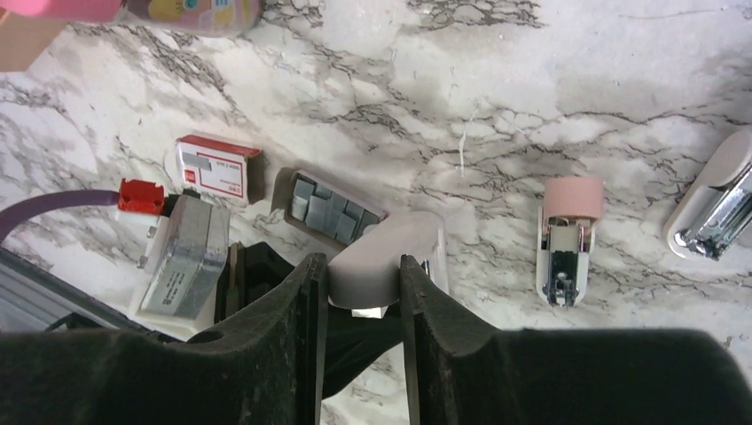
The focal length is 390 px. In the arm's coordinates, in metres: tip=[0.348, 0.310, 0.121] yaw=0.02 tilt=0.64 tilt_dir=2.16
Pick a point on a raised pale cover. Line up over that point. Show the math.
Raised pale cover: pixel (387, 261)
Spot straight below the gripper: (364, 263)
Error right in the image ≈ 0.010 m
Error up in the image ≈ 0.005 m
Image right, in the arm's axes = (cos(yaw), sin(yaw)) = (cos(0.02), sin(0.02)) = (1.000, 0.020)
Image up, in the arm's axes = (-sin(yaw), cos(yaw)) = (-0.020, 1.000)
Move = error right × image right + error up × image up = 0.010 × (1.000, 0.020) + 0.005 × (-0.020, 1.000) = (0.010, 0.005) m
Target = tip + move = (0.348, 0.310) + (0.010, 0.005) = (0.358, 0.315) m
Length of the move = √(0.010² + 0.005²) = 0.011 m
Lined up to begin with (within 0.02 m)? 0.011 < 0.02, so yes
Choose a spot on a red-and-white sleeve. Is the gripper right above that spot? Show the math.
Red-and-white sleeve: pixel (213, 166)
Spot straight below the gripper: (364, 263)
Error right in the image ≈ -0.161 m
Error up in the image ≈ 0.008 m
Image right, in the arm's axes = (cos(yaw), sin(yaw)) = (cos(0.02), sin(0.02)) = (1.000, 0.020)
Image up, in the arm's axes = (-sin(yaw), cos(yaw)) = (-0.020, 1.000)
Move = error right × image right + error up × image up = -0.161 × (1.000, 0.020) + 0.008 × (-0.020, 1.000) = (-0.161, 0.005) m
Target = tip + move = (0.348, 0.310) + (-0.161, 0.005) = (0.187, 0.315) m
Length of the move = √((-0.161)² + 0.005²) = 0.161 m
Lined up (within 0.02 m)? 0.161 ≥ 0.02, so no
